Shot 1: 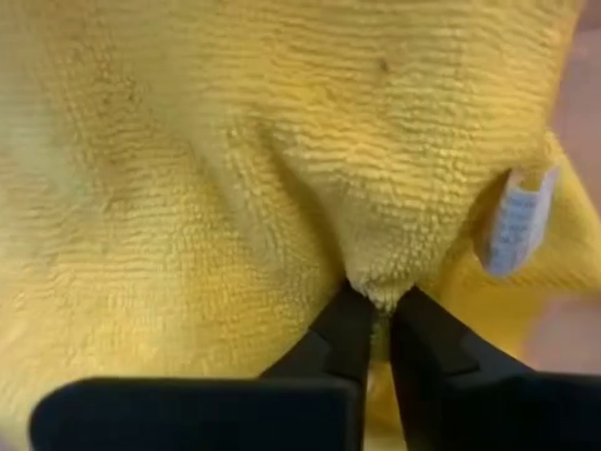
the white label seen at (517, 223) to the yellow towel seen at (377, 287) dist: 36 millimetres
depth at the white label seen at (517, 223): 89 millimetres
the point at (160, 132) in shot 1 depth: 101 millimetres
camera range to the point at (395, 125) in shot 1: 87 millimetres
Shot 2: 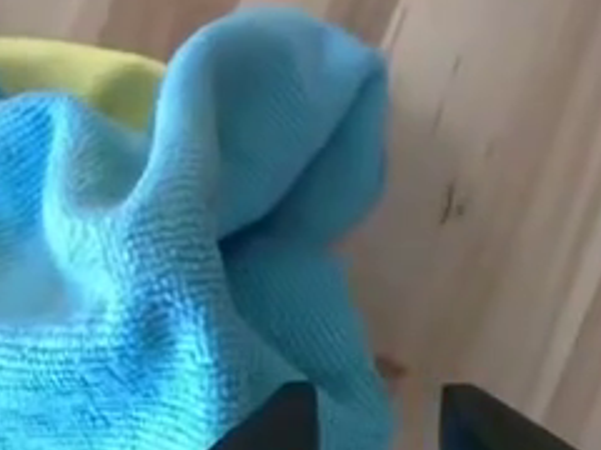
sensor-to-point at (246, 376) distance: 153 millimetres
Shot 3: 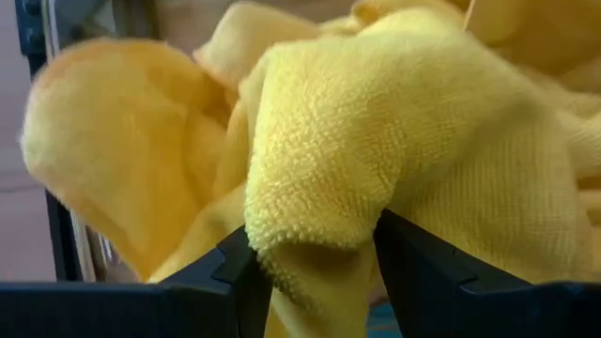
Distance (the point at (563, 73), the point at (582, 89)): 10 millimetres
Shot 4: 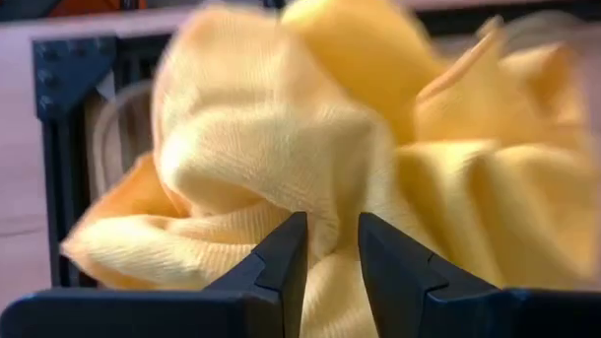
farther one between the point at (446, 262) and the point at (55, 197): The point at (55, 197)
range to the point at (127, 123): 247 millimetres
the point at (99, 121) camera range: 247 millimetres
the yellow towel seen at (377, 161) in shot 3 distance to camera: 85 millimetres
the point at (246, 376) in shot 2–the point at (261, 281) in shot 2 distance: 31 millimetres
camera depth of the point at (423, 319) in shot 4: 59 millimetres
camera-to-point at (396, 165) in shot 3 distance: 87 millimetres
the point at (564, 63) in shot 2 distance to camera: 247 millimetres
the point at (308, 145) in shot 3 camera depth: 83 millimetres
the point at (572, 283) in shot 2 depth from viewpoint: 241 millimetres
